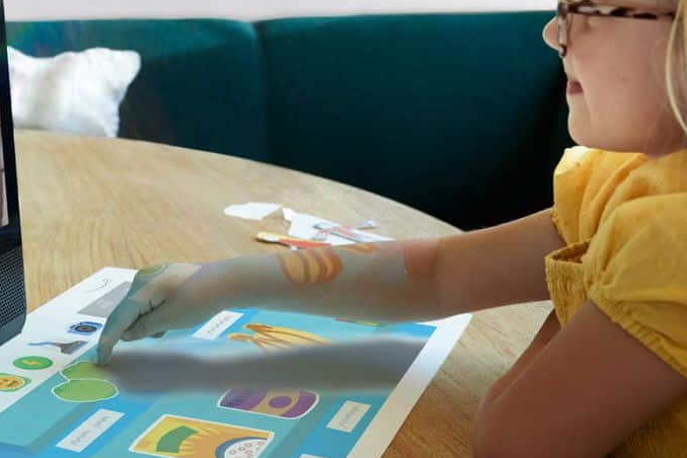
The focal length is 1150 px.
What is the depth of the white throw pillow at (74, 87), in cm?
247.5
